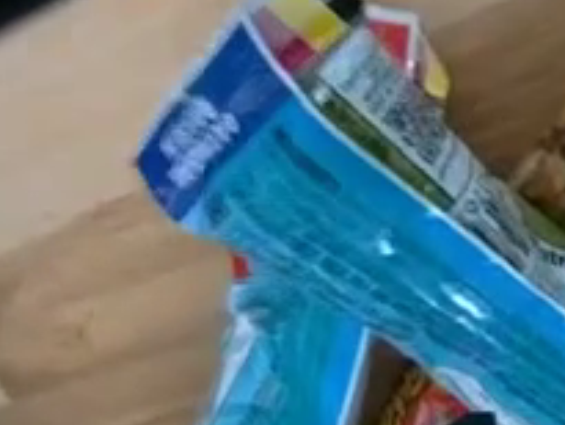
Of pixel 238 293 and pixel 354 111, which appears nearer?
pixel 354 111

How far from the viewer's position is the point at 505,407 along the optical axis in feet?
0.46

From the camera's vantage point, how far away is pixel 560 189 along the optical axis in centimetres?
14.7

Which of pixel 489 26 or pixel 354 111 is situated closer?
pixel 354 111

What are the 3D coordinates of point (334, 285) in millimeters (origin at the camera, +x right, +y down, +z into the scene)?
(8, 11, 135)

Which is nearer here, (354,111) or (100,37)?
(354,111)

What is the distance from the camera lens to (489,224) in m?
0.13

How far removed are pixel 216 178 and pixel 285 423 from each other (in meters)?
0.07

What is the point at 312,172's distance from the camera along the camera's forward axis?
12.6 cm

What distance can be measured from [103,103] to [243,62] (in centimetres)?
7.1

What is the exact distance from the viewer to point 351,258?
131 mm

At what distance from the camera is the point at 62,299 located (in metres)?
0.21

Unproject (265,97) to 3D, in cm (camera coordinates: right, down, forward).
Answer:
(-0.1, -1.5, 12.3)

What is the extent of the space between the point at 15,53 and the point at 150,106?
0.03 meters

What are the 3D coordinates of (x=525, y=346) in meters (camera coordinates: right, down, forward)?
(0.037, 0.020, 0.133)

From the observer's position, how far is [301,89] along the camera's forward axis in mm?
121

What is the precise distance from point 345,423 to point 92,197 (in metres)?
0.07

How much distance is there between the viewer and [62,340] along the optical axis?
21.1 centimetres

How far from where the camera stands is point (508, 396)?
5.47 inches

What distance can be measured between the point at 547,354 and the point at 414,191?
1.34 inches
